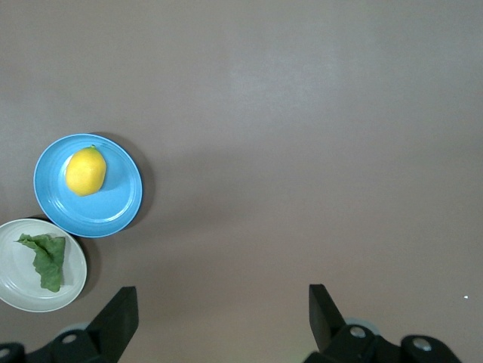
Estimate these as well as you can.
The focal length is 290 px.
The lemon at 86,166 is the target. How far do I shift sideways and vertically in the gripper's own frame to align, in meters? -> 0.253 m to the left; 0.048 m up
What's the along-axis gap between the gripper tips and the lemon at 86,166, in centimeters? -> ~34.1 cm
